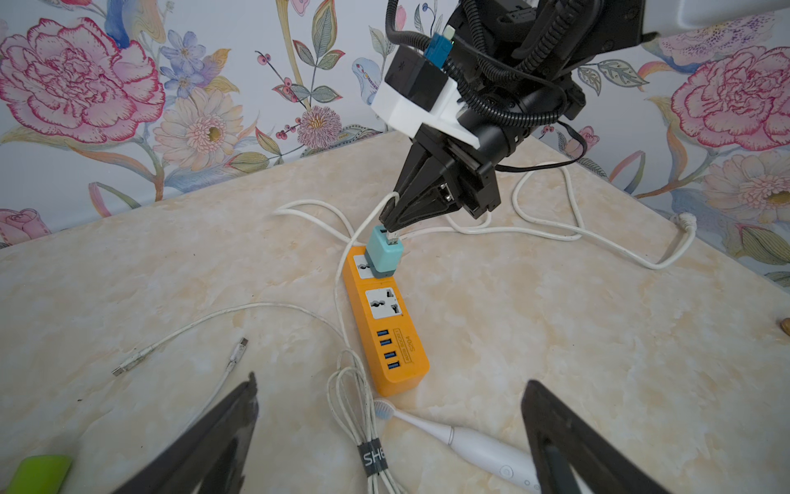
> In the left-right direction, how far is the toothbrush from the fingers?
right by 97 millimetres
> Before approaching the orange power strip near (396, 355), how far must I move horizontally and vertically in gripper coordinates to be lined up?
right by 5 millimetres and down by 123 millimetres
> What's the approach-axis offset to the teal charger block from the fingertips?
approximately 196 millimetres
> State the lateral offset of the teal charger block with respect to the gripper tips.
left by 9 millimetres
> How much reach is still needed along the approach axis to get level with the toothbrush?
approximately 71 millimetres
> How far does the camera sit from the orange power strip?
approximately 264 millimetres
